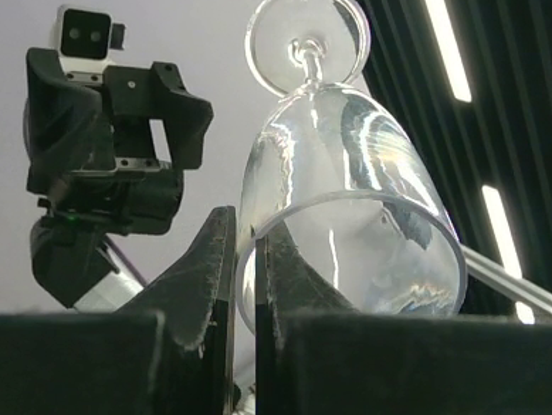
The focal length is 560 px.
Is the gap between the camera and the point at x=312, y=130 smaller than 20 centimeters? yes
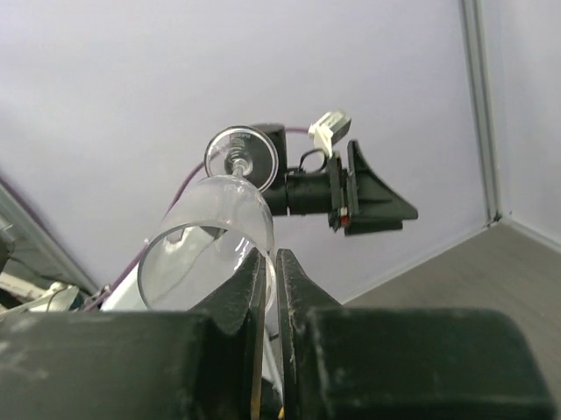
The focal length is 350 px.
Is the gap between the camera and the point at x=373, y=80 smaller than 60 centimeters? no
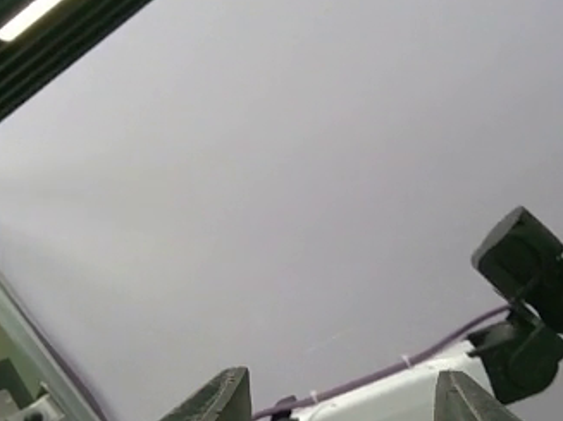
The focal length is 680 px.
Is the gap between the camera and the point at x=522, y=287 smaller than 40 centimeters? no
